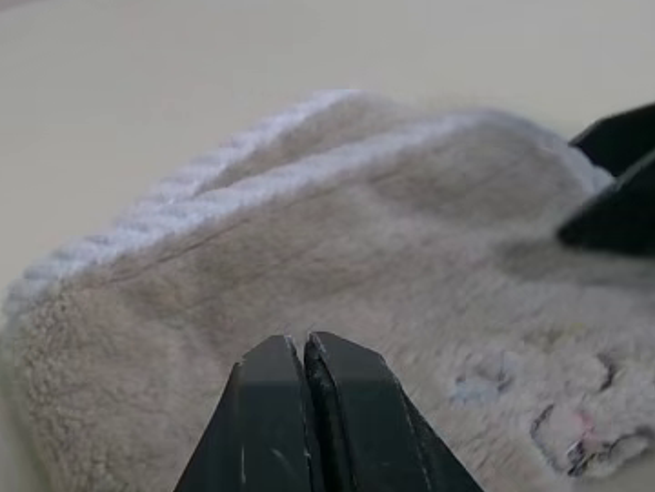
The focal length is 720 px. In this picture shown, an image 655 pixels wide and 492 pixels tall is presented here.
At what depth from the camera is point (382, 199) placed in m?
0.19

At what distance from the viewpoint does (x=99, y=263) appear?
162 mm

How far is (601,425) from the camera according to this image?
0.489 feet

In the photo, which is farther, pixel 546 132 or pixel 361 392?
pixel 546 132

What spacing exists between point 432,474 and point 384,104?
0.567 ft

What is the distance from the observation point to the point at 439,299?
0.17m

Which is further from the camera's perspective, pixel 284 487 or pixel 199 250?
pixel 199 250

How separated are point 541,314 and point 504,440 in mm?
40

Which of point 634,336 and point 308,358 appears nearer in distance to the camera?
point 308,358

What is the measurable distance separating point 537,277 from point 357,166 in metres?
0.05

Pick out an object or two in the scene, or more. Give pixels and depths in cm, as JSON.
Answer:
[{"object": "towel", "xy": [415, 266], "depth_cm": 18.3}]

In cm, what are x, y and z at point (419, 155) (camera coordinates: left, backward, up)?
(-2.4, -20.1, 2.4)

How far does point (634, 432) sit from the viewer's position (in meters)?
0.15

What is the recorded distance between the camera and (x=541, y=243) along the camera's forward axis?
0.639 feet

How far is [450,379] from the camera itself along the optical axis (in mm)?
150

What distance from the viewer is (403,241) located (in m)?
0.19

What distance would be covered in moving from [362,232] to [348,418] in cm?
11.7

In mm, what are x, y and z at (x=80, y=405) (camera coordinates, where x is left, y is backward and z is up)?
(50, -140, -32)
